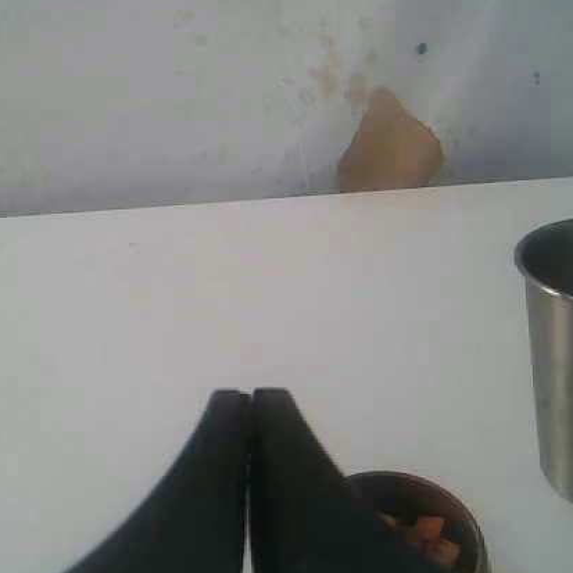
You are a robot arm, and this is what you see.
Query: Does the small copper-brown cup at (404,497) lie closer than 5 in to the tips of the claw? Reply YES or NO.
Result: NO
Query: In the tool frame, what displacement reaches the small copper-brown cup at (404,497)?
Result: right 2.5 in, down 4.6 in, forward 4.7 in
